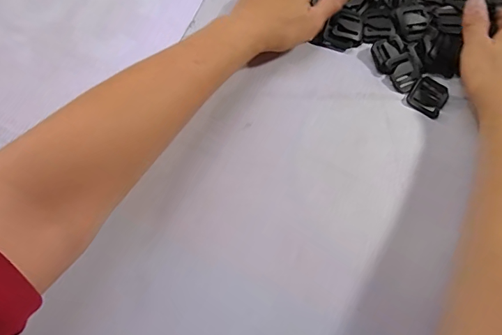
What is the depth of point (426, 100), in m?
0.366
